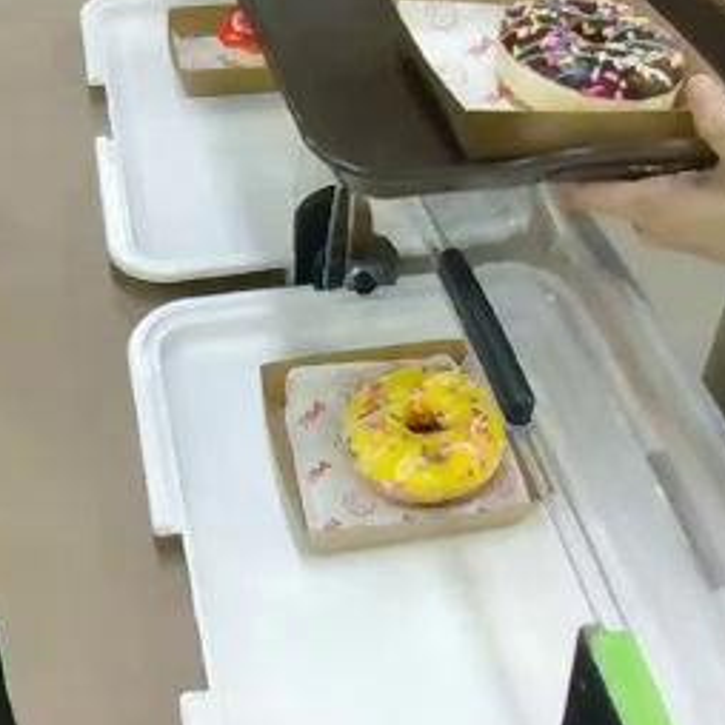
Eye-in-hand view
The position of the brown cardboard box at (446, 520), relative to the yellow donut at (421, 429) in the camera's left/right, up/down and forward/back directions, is 9 mm right, 49 mm down and 35 mm back.
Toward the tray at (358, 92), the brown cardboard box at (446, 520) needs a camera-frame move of 56 mm left, 218 mm up and 69 mm back.
